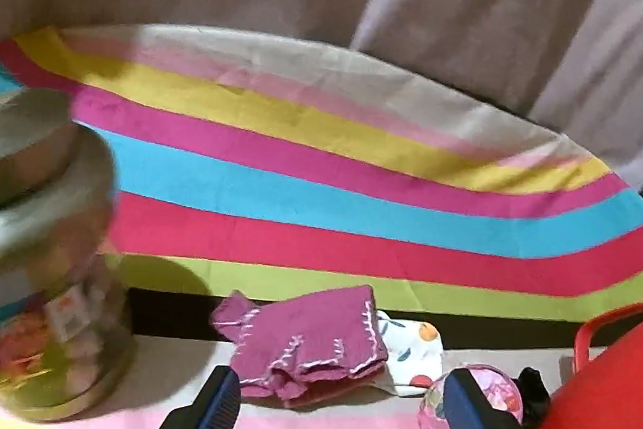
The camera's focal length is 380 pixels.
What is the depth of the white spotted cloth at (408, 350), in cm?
28.1
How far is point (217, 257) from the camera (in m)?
0.324
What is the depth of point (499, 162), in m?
0.493
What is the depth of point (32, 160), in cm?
11.1
